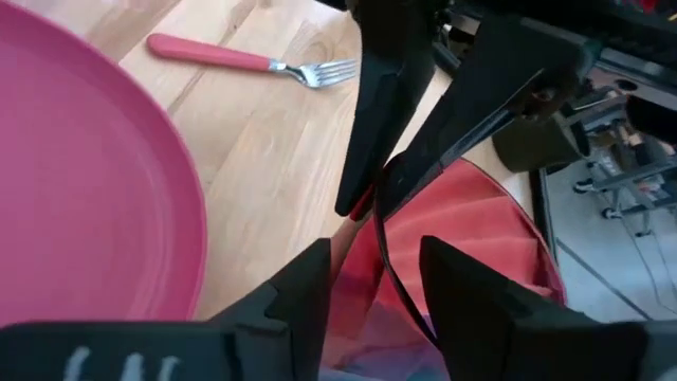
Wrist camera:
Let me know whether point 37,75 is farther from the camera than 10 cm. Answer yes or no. yes
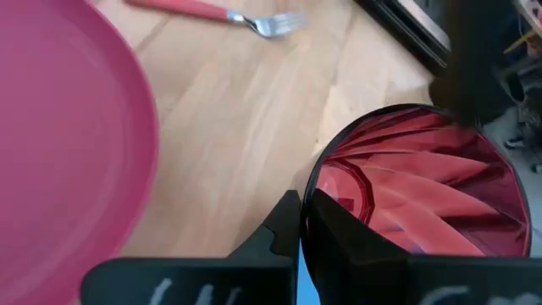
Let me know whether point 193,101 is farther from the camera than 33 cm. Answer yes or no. no
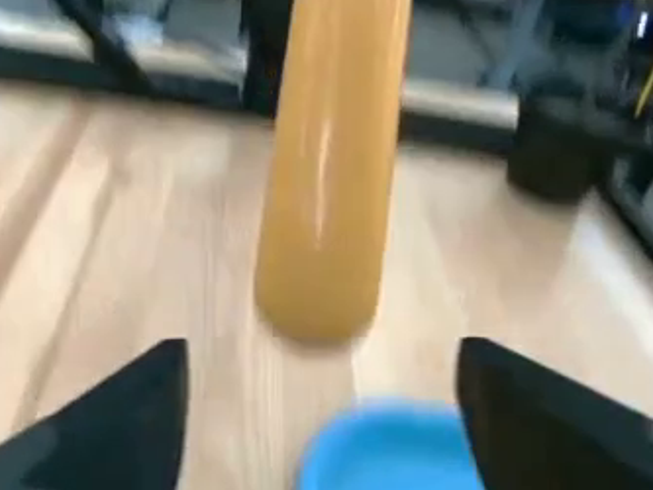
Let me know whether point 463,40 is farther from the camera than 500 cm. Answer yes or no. no
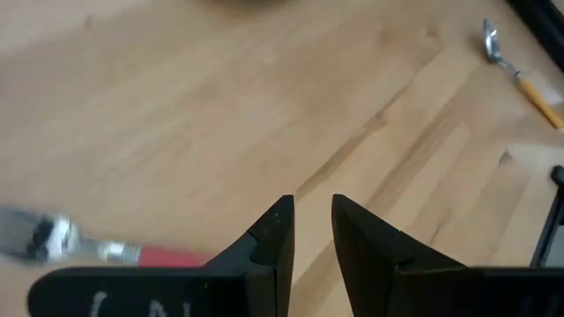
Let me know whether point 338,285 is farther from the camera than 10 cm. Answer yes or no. yes
